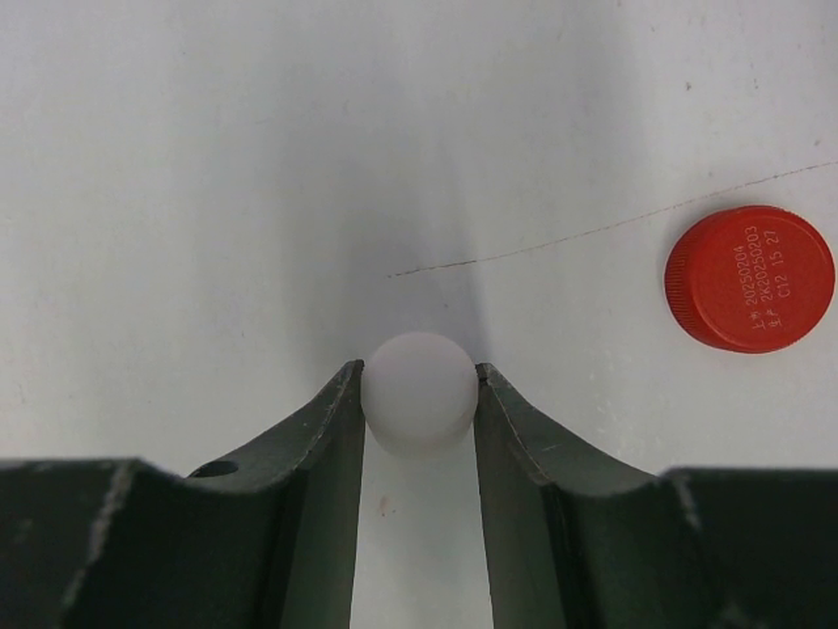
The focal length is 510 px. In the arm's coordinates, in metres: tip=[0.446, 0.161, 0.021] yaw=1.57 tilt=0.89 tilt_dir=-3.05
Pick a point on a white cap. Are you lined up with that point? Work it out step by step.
White cap: at (419, 389)
Spot straight below the gripper: (420, 375)
Gap right in the image ≈ 0.002 m
Gap up in the image ≈ -0.002 m
Image right, in the arm's axes = (cos(yaw), sin(yaw)) = (cos(1.57), sin(1.57)) = (0.001, 1.000)
Image up, in the arm's axes = (-sin(yaw), cos(yaw)) = (-1.000, 0.001)
Move = gap right × image right + gap up × image up = 0.002 × (0.001, 1.000) + (-0.002) × (-1.000, 0.001) = (0.002, 0.002) m
Target = tip + move = (0.446, 0.161) + (0.002, 0.002) = (0.448, 0.163) m
Distance to move = √(0.002² + 0.002²) = 0.003 m
Lined up (within 0.02 m)? 0.003 < 0.02, so yes
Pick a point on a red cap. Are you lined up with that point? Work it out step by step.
Red cap: at (749, 278)
Spot straight below the gripper: (420, 375)
Gap right in the image ≈ 0.089 m
Gap up in the image ≈ 0.027 m
Image right, in the arm's axes = (cos(yaw), sin(yaw)) = (cos(1.57), sin(1.57)) = (0.001, 1.000)
Image up, in the arm's axes = (-sin(yaw), cos(yaw)) = (-1.000, 0.001)
Move = gap right × image right + gap up × image up = 0.089 × (0.001, 1.000) + 0.027 × (-1.000, 0.001) = (-0.027, 0.089) m
Target = tip + move = (0.446, 0.161) + (-0.027, 0.089) = (0.419, 0.250) m
Distance to move = √((-0.027)² + 0.089²) = 0.093 m
Lined up (within 0.02 m)? 0.093 ≥ 0.02, so no
